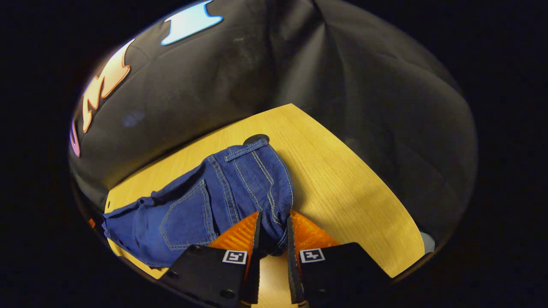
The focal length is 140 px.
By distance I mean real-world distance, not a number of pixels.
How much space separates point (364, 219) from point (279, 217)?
14.3 cm

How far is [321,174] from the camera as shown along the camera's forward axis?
9.06 inches

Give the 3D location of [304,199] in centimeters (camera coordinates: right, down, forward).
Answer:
(4.7, 7.5, 20.3)

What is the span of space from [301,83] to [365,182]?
0.33 metres

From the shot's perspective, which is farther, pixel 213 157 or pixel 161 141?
pixel 161 141

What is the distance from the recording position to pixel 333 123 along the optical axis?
0.43 meters

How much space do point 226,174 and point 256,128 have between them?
196mm

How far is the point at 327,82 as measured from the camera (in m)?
0.33

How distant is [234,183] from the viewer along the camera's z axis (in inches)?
7.49

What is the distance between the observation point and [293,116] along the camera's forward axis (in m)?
0.36

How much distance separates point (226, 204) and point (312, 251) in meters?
0.14

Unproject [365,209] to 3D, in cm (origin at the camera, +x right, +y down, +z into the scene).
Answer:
(14.4, 9.4, 16.7)

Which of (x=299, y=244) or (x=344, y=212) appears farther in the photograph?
(x=344, y=212)

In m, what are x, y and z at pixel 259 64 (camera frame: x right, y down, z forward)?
(-0.037, -0.263, 0.264)

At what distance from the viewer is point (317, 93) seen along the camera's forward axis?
1.178 ft

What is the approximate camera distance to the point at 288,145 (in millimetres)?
300

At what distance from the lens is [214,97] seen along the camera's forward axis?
0.951ft

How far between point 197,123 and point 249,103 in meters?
0.16

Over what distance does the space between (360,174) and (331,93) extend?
29.9 centimetres

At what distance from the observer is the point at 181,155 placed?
0.35 metres

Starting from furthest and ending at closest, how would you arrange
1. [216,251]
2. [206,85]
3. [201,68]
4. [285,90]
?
[285,90] → [206,85] → [201,68] → [216,251]

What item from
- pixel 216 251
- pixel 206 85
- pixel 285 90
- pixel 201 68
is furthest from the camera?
pixel 285 90

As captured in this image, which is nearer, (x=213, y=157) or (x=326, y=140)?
(x=213, y=157)
